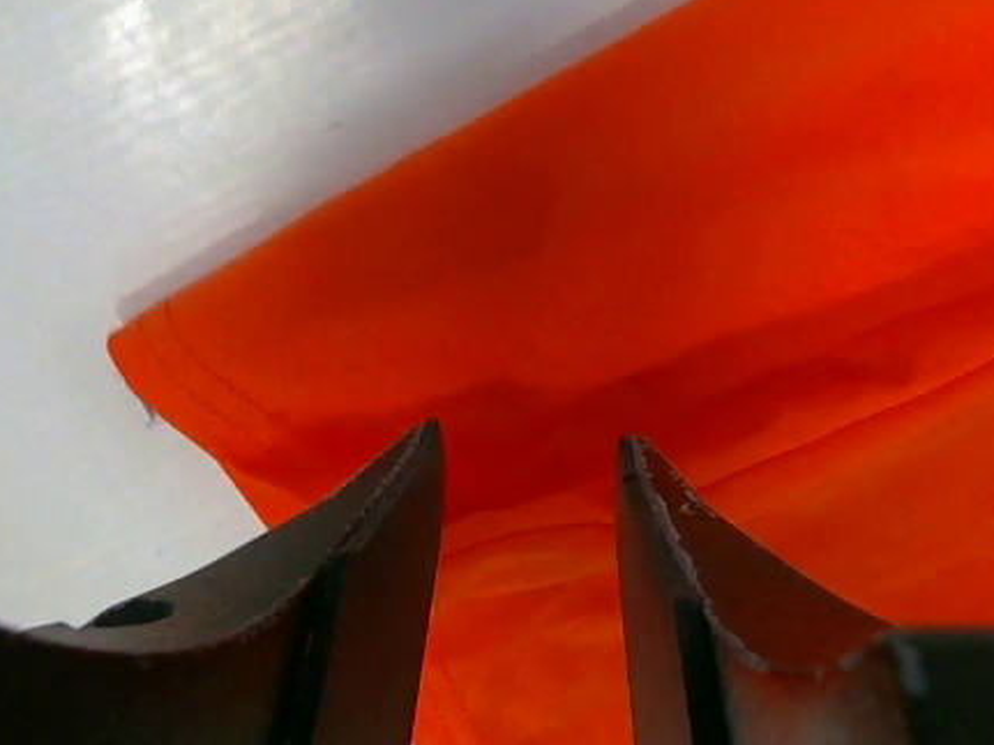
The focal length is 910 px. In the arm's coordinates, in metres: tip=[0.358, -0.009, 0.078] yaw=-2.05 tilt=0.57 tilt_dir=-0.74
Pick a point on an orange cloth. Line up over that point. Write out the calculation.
Orange cloth: at (919, 229)
Where the gripper would land: (496, 334)
Error right in the picture ≈ 0.101 m
Error up in the picture ≈ 0.022 m
Picture right, in the arm's axes = (cos(yaw), sin(yaw)) = (cos(-2.05), sin(-2.05)) = (-0.461, -0.887)
Picture up, in the arm's axes = (-sin(yaw), cos(yaw)) = (0.887, -0.461)
Move = error right · picture right + error up · picture up = 0.101 · (-0.461, -0.887) + 0.022 · (0.887, -0.461) = (-0.027, -0.100) m
Target = tip + move = (0.358, -0.009) + (-0.027, -0.100) = (0.331, -0.109) m
Distance to move = √((-0.027)² + (-0.100)²) = 0.104 m
Already lined up (within 0.02 m)? 0.104 ≥ 0.02, so no
